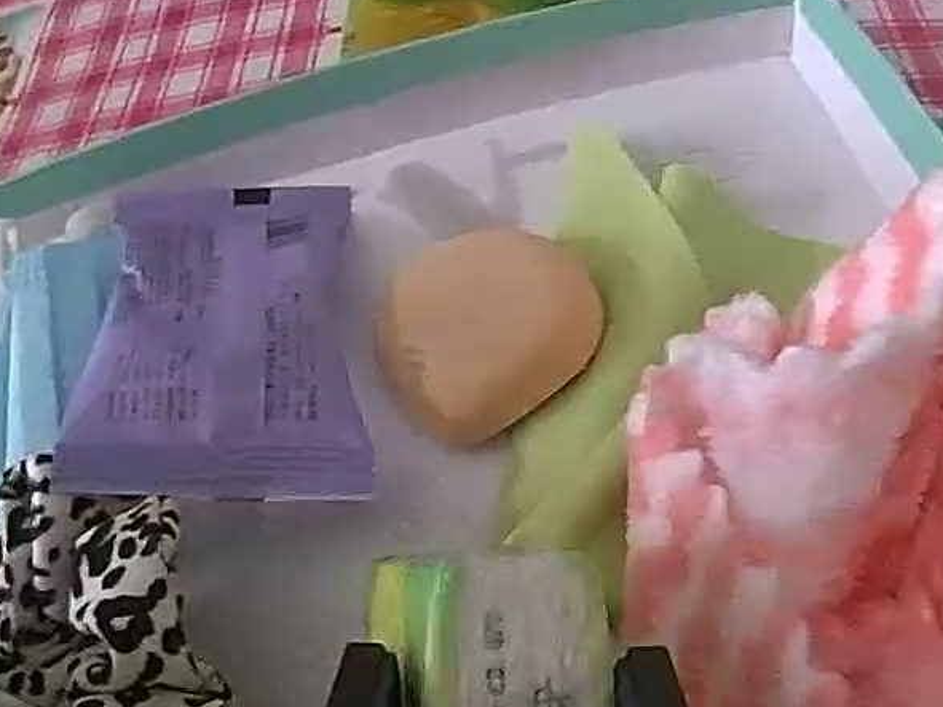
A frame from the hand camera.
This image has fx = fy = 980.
Relative to the peach sponge, is the purple sachet on the left or the right in the image?
=> left
The purple sachet won't move. To reach it, does the fluffy pink-and-white cloth @ [875, 473] go up or down in the image?
=> up
Is the gripper opening of 3 cm wide enough to fit around the peach sponge?
=> Nope.
Is the fluffy pink-and-white cloth @ [875, 473] on the right-hand or left-hand side of the peach sponge in this picture?
=> right
Taking the purple sachet as the reference, is the fluffy pink-and-white cloth @ [875, 473] closer or farther from the camera's point of view?
=> closer
